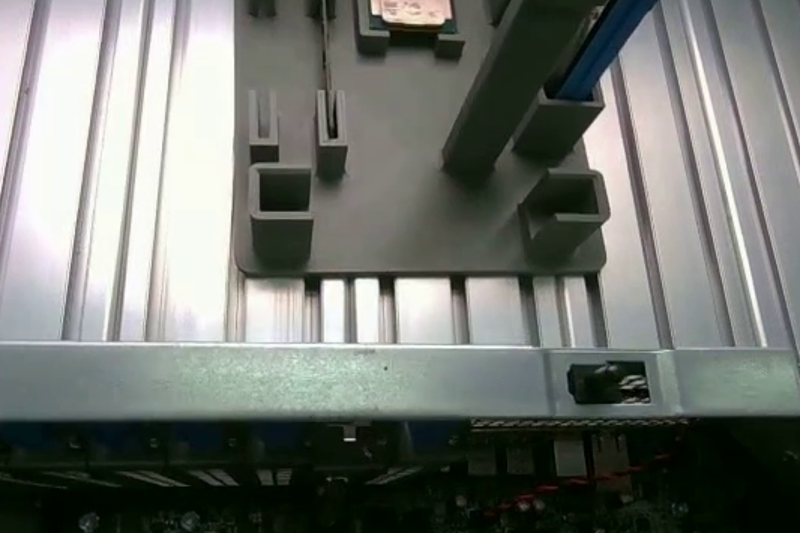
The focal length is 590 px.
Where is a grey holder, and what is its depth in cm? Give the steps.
Pixel: (565, 209)
Endpoints: (526, 246), (598, 174)
Size in pixels = √((598 − 526)² + (246 − 174)²) = 102 px
Real size ≈ 5.2 cm
Distance = focal length × real size / size in pixels = 590 × 5.2 / 102 = 30.1 cm
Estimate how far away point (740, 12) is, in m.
0.421
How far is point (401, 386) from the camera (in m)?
0.128
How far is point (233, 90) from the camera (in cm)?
34.8
